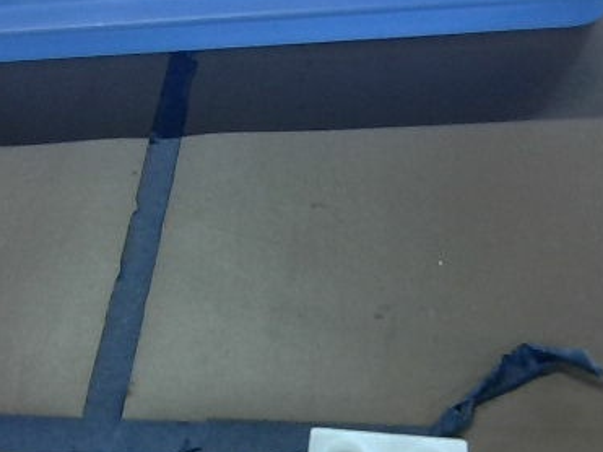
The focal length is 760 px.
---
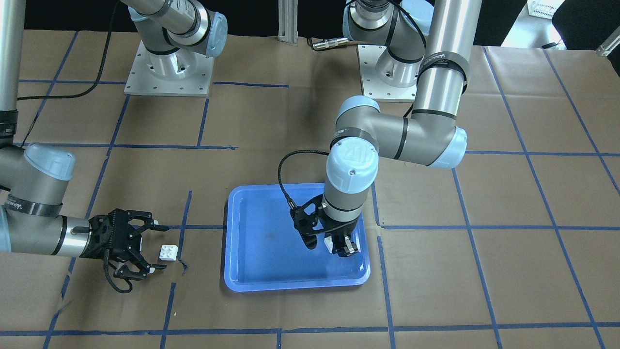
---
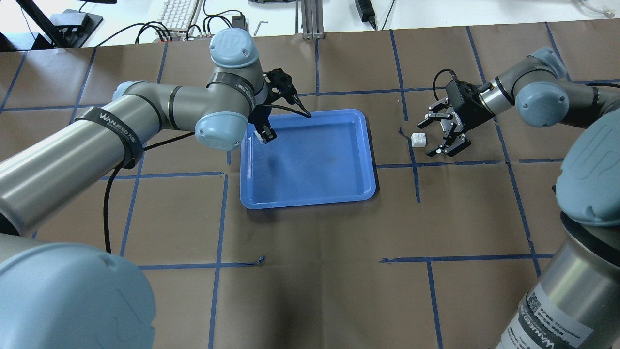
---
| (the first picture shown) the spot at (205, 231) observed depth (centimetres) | 21.2 |
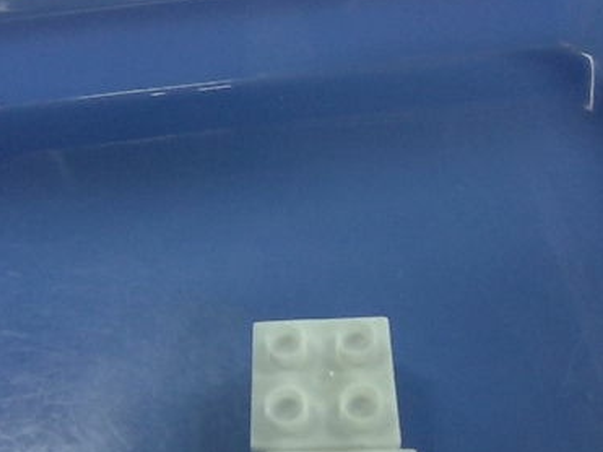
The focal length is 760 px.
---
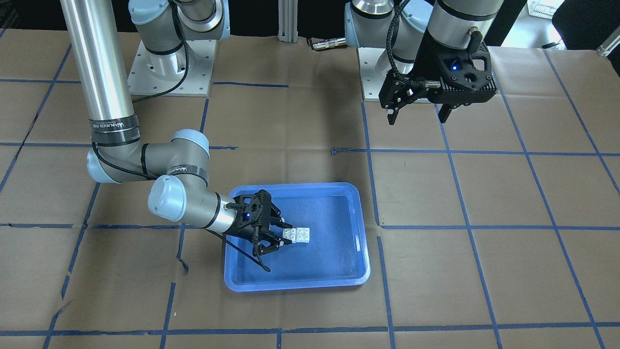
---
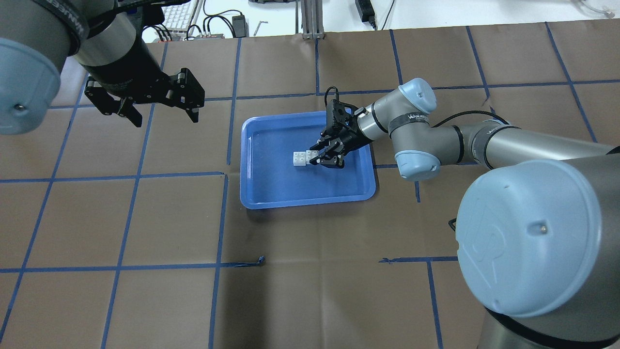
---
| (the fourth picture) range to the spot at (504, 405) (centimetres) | 18.1 |
